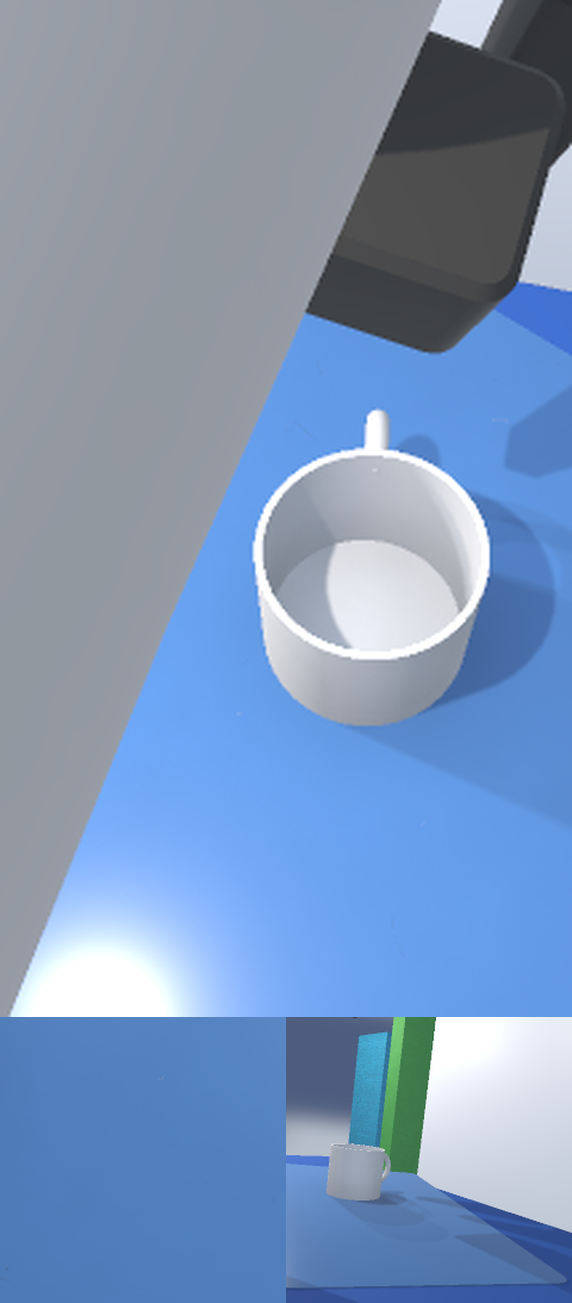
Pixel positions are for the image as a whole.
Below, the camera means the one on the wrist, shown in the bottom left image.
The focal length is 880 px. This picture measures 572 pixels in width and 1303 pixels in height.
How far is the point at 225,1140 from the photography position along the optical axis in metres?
0.431

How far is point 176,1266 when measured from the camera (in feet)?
1.465

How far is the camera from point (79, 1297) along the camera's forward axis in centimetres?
43.7

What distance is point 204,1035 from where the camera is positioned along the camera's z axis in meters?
0.409
